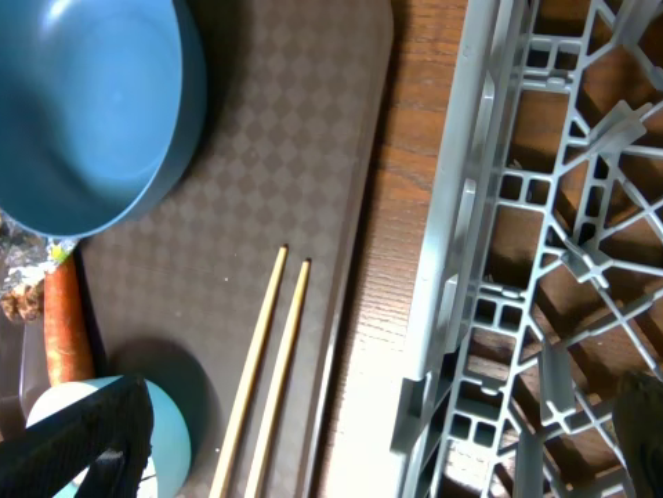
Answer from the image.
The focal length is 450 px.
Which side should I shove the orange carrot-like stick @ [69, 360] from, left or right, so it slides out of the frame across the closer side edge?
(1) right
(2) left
1
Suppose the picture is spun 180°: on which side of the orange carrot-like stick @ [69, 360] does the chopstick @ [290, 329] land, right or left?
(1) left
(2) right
1
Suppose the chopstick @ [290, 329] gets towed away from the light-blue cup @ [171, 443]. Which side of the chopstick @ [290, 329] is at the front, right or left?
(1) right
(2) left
1
